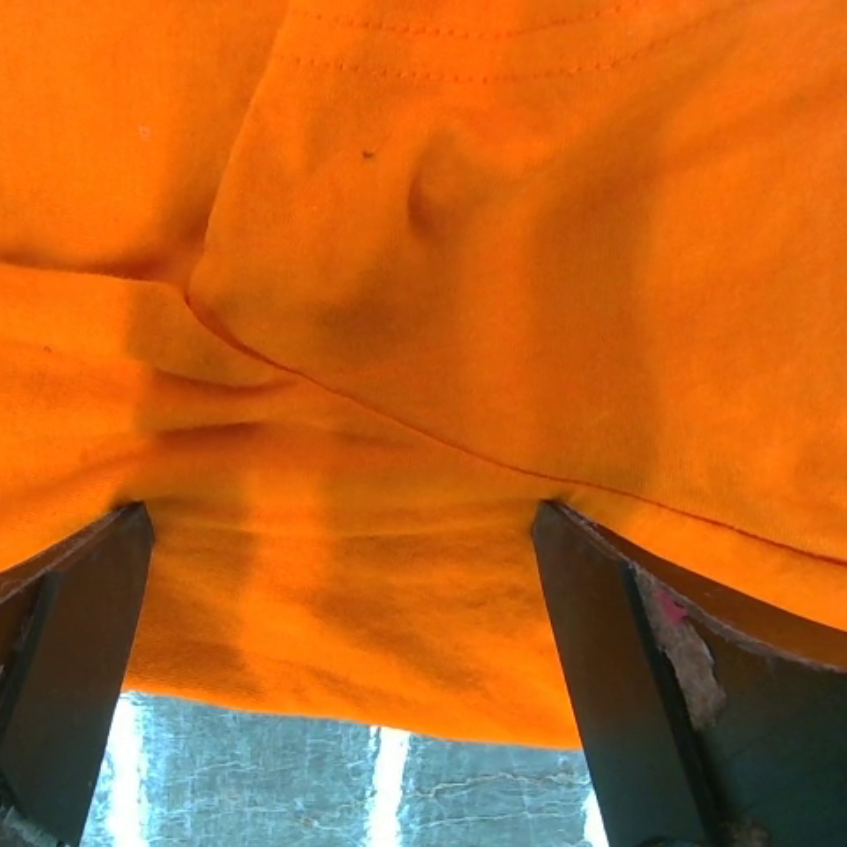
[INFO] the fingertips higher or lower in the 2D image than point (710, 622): higher
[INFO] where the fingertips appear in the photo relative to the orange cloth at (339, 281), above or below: below
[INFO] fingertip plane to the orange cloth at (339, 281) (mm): 26
